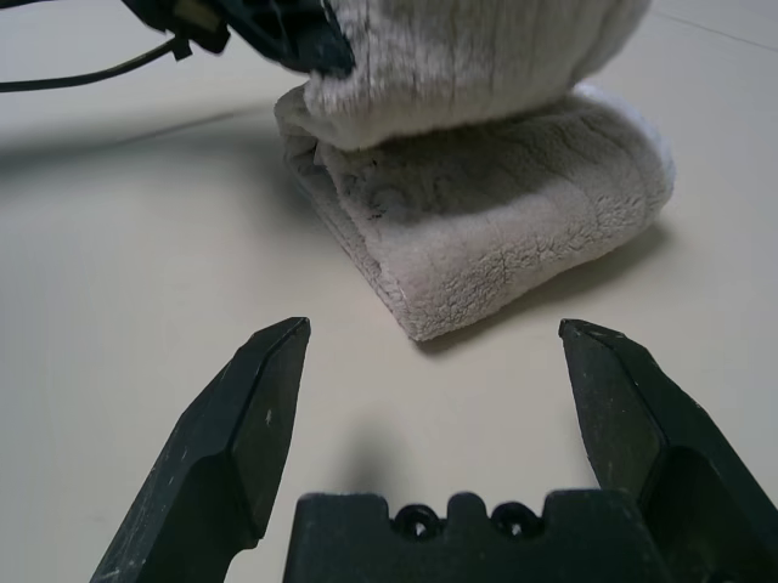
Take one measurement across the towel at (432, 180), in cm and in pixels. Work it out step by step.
True size ~ 12.8 cm
Edge pixels: (333, 233), (601, 92)
Size in the image = sqrt((601 - 333)**2 + (233 - 92)**2) = 303 px
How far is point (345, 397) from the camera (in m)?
0.156
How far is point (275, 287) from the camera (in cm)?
19.3
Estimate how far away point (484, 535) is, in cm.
6.0
